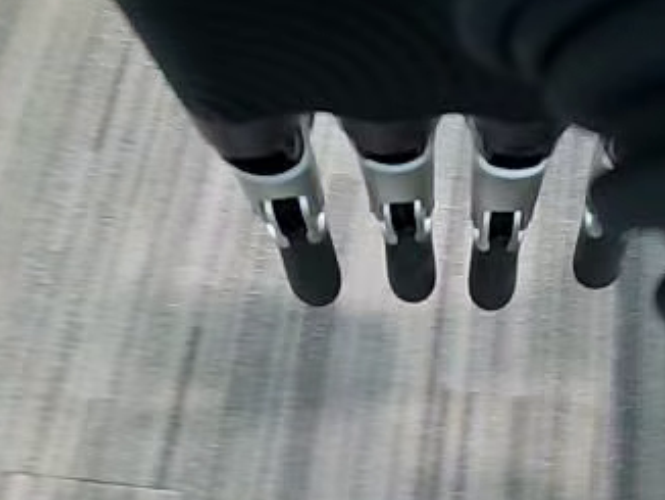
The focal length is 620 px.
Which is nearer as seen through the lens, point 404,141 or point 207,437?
point 404,141

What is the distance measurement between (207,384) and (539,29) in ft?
2.12

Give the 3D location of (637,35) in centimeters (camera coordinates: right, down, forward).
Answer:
(2.8, -1.9, 5.6)

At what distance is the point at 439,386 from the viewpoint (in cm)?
63.6

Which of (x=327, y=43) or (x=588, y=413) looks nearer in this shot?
(x=327, y=43)

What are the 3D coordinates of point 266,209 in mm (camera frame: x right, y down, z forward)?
(-15, -9, 152)

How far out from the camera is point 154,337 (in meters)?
0.70

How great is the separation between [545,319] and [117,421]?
18.46 inches

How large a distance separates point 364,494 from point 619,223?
0.59m

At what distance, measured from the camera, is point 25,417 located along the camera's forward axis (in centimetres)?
68.0

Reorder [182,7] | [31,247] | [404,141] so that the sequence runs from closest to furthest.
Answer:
[182,7] < [404,141] < [31,247]

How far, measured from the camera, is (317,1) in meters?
0.08

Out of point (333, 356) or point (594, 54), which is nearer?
point (594, 54)

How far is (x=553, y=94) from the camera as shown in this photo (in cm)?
6.8

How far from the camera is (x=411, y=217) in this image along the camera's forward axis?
6.90 inches

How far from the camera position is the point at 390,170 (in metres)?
0.16

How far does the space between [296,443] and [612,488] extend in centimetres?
33.4

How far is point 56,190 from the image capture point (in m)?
0.78

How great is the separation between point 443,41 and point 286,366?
0.61 m

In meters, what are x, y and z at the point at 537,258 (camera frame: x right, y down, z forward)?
(0.232, 0.008, 0.681)

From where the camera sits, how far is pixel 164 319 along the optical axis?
0.70 metres

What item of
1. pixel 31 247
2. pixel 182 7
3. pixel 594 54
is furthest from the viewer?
pixel 31 247

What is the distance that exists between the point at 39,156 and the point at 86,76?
0.368 feet
